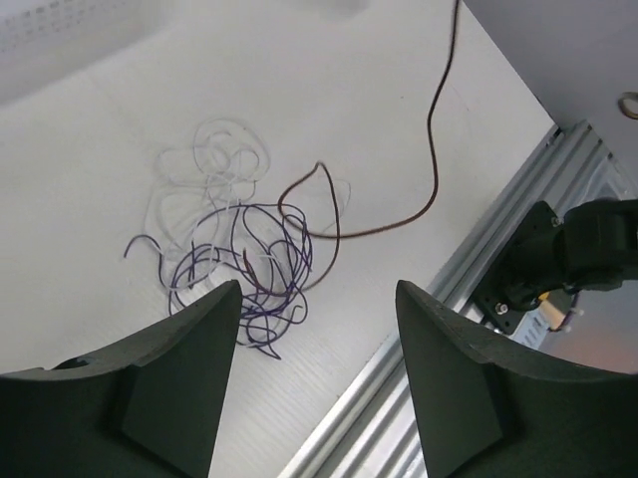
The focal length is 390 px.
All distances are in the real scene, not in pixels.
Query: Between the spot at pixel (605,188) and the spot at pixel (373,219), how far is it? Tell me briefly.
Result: Estimated: 17.5 in.
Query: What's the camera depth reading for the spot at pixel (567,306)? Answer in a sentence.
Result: The depth is 20.8 in.
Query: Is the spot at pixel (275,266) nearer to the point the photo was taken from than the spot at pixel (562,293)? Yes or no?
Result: yes
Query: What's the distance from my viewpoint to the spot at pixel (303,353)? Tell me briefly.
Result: Close to 14.7 in.
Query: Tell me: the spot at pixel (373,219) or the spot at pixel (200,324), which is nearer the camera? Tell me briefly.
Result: The spot at pixel (200,324), it seems.
